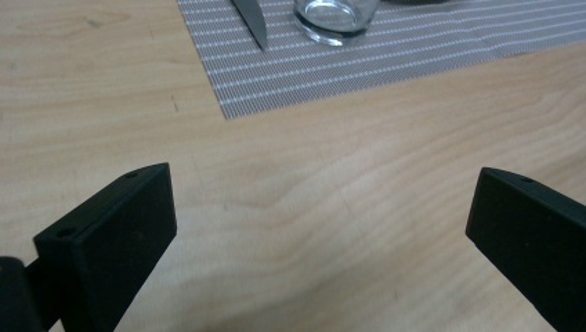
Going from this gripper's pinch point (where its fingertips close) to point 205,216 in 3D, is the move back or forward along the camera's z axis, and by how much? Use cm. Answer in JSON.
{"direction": "forward", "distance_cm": 2.1}

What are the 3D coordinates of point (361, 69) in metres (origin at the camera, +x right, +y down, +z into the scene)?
(0.047, -0.066, 0.205)

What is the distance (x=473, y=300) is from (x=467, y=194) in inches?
2.20

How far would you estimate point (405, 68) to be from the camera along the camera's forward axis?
0.699 ft

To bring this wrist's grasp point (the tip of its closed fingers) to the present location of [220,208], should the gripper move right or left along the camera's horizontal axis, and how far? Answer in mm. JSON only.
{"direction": "left", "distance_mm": 43}

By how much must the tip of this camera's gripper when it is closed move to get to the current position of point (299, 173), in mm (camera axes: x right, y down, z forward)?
(-6, -4, 40)

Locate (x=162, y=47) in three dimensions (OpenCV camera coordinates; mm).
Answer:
(-83, -75, 188)

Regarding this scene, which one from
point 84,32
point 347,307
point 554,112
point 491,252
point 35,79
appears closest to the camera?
point 491,252

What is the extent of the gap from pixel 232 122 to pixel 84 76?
3.46 inches

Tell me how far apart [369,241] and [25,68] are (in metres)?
0.205

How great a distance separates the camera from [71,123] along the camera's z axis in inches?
5.90

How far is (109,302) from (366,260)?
102 millimetres

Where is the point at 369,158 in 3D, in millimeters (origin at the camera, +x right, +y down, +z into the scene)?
(42, -4, 165)

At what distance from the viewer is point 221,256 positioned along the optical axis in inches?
4.96

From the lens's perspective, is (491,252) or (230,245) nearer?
(491,252)

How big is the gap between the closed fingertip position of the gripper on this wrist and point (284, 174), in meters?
0.041

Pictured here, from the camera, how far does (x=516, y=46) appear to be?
252 mm

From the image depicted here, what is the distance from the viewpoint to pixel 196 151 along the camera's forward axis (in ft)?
0.498

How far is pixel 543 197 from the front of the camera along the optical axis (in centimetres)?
7.1

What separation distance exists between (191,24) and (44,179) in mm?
132

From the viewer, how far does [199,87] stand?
0.175 metres

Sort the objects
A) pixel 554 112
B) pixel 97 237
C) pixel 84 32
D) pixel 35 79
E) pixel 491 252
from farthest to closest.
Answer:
pixel 554 112 → pixel 84 32 → pixel 35 79 → pixel 491 252 → pixel 97 237

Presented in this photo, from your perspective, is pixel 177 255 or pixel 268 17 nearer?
pixel 177 255

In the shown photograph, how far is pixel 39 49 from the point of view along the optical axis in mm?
173

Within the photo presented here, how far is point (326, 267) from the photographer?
13.0cm

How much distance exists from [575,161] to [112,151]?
0.268 meters

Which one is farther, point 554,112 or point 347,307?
point 554,112
